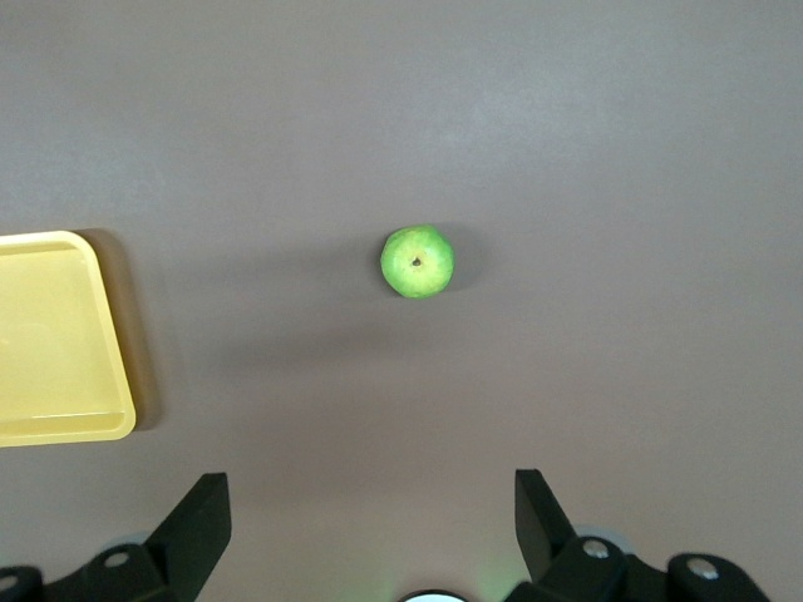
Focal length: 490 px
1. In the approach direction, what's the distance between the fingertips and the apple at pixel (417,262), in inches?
Around 13.2in to go.
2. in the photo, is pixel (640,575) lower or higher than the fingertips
Pixel (640,575) is lower in the photo.
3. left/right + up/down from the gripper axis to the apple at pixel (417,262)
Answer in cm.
Shift 2.7cm to the right and 6.2cm up.
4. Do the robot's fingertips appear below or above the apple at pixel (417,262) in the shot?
In the shot, the robot's fingertips are below the apple at pixel (417,262).
